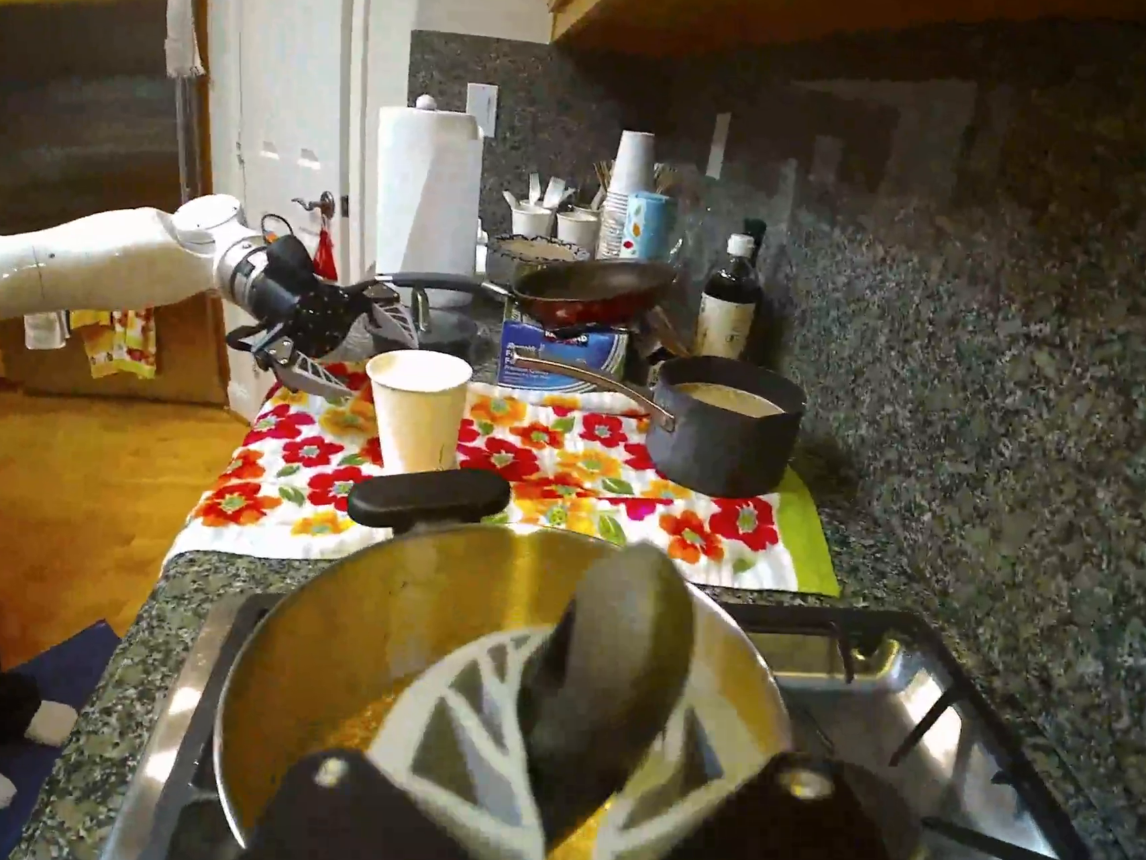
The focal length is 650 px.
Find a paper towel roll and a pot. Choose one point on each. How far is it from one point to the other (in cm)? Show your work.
Paper towel roll: pixel (429, 151), depth ≈ 90.3 cm
Pot: pixel (715, 452), depth ≈ 60.2 cm
Offset across the image ≈ 54.9 cm
Depth offset = 90.3 − 60.2 = 30.1 cm
Straight-line distance = √(offset across the image² + depth offset²) = √(54.9² + 30.1²) = 62.6 cm
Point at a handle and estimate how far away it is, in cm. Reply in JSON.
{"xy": [531, 359], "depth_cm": 61.7}
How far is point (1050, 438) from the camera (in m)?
0.43
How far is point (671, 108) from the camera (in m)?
1.41
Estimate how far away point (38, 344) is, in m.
2.14
